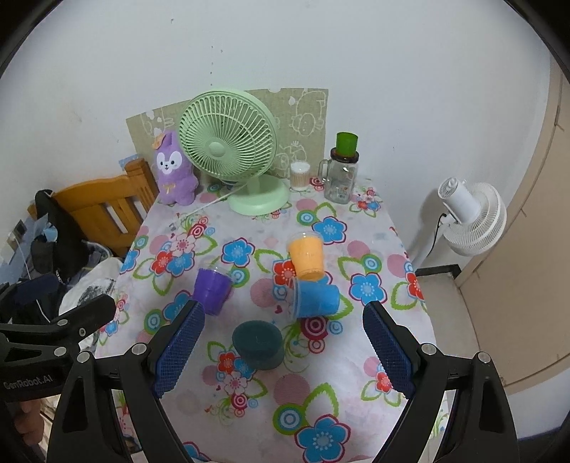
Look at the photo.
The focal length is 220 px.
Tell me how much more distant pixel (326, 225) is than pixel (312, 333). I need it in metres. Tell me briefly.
In this image, pixel (326, 225) is behind pixel (312, 333) by roughly 0.171m.
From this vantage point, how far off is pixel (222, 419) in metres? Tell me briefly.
Pixel (222, 419) lies at roughly 0.263m from the camera.
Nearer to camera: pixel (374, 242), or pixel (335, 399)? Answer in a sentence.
When pixel (374, 242) and pixel (335, 399) are compared by distance to the camera, the closer is pixel (335, 399).
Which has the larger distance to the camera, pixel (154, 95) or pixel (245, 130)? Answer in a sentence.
As for pixel (154, 95) and pixel (245, 130), the farther away is pixel (154, 95).
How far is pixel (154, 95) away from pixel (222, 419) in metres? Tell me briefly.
Straight-line distance, pixel (154, 95) to pixel (222, 419): 0.780m.
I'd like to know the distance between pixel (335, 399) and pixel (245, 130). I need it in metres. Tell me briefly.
The distance separating pixel (335, 399) and pixel (245, 130) is roughly 0.483m.
